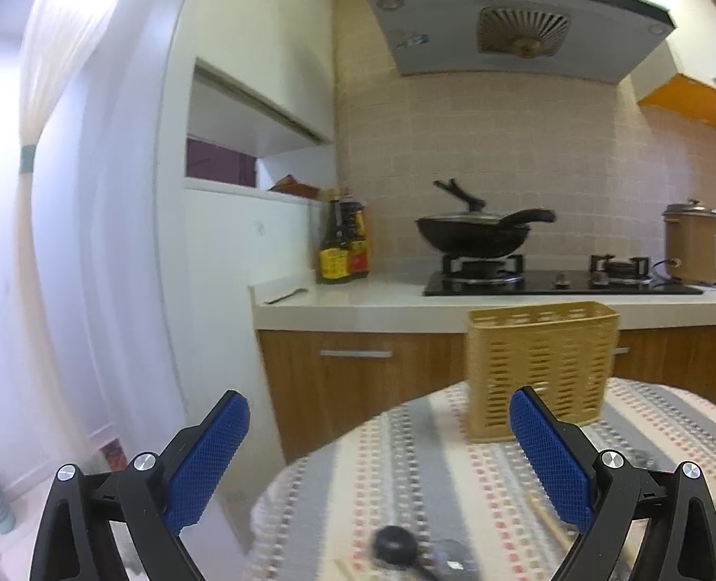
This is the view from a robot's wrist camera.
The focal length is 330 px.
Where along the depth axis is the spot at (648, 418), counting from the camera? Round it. It's roughly 11 inches from the lens.
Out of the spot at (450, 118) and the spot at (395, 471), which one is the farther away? The spot at (450, 118).
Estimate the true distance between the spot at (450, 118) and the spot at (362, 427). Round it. About 42 inches, straight-line.
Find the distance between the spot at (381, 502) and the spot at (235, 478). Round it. Approximately 17 inches.
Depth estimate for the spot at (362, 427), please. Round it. Roughly 16 inches.
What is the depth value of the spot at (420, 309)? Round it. It's roughly 22 inches from the lens.
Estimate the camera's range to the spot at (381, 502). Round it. Roughly 10 inches.
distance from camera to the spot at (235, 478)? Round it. Its depth is about 22 inches.
